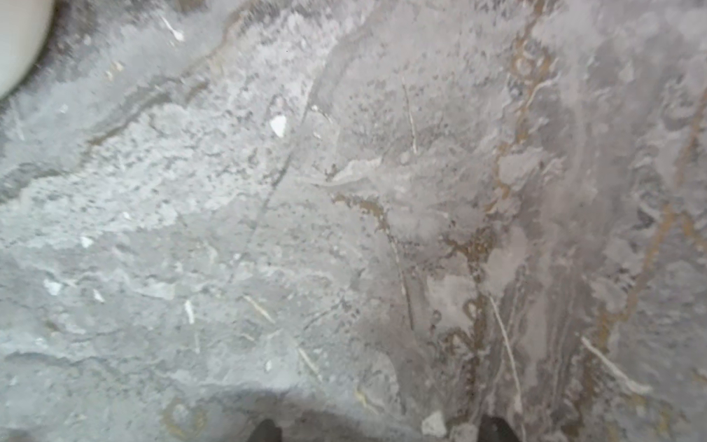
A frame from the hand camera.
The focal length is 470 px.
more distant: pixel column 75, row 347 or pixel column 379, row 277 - pixel column 75, row 347
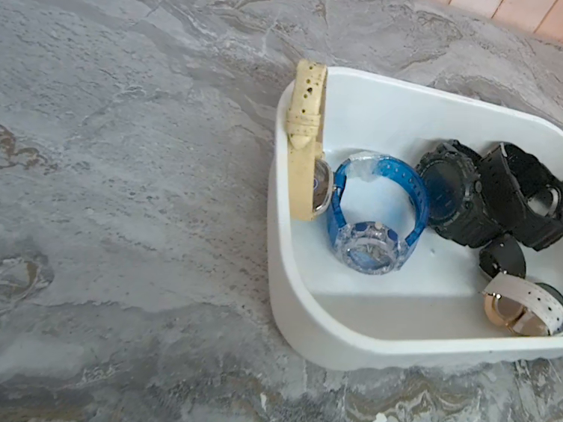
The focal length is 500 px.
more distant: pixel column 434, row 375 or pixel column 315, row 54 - pixel column 315, row 54
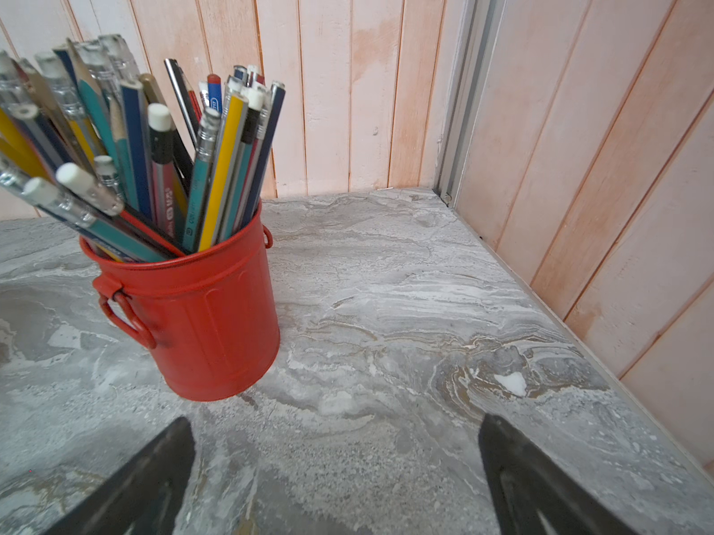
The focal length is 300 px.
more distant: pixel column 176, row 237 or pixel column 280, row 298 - pixel column 280, row 298
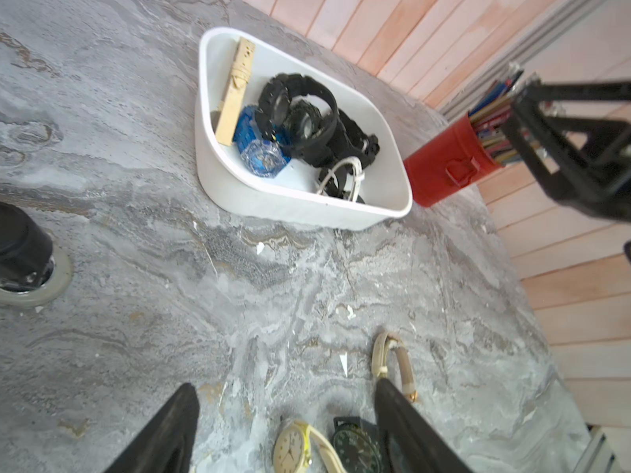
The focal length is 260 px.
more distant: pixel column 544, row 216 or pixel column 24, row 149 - pixel column 544, row 216
